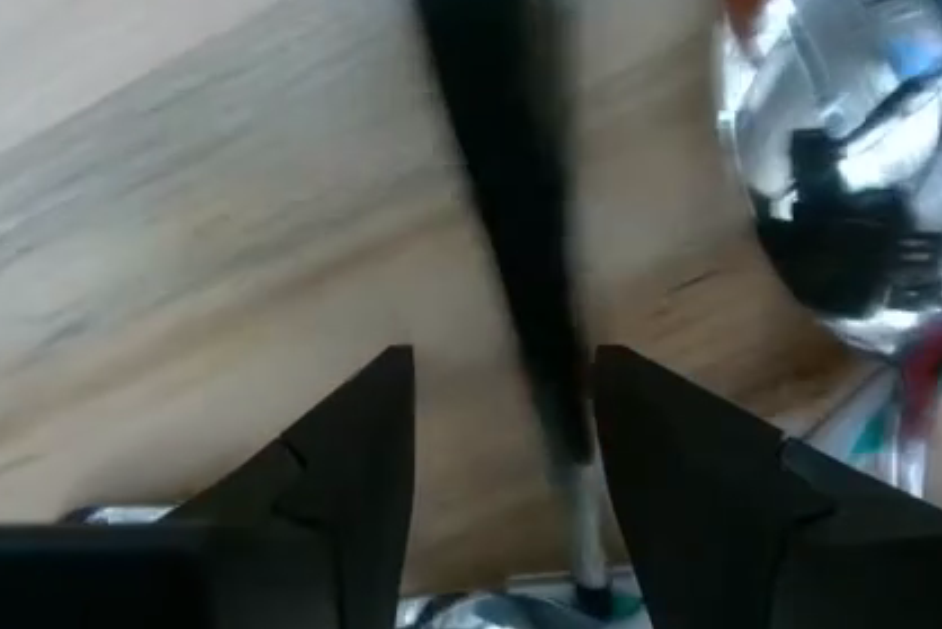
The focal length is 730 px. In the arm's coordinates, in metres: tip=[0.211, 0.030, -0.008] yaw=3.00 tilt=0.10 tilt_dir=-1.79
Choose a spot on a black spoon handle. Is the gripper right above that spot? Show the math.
Black spoon handle: pixel (499, 226)
Spot straight below the gripper: (505, 368)
Gap right in the picture ≈ -0.001 m
Gap up in the picture ≈ 0.023 m
Picture right, in the arm's axes = (cos(yaw), sin(yaw)) = (cos(3.00), sin(3.00)) = (-0.990, 0.141)
Picture up, in the arm's axes = (-sin(yaw), cos(yaw)) = (-0.141, -0.990)
Move = gap right · picture right + gap up · picture up = -0.001 · (-0.990, 0.141) + 0.023 · (-0.141, -0.990) = (-0.002, -0.023) m
Goal = tip + move = (0.211, 0.030) + (-0.002, -0.023) = (0.209, 0.007) m
Distance to move = √((-0.002)² + (-0.023)²) = 0.023 m
Lined up (within 0.02 m)? 0.023 ≥ 0.02, so no
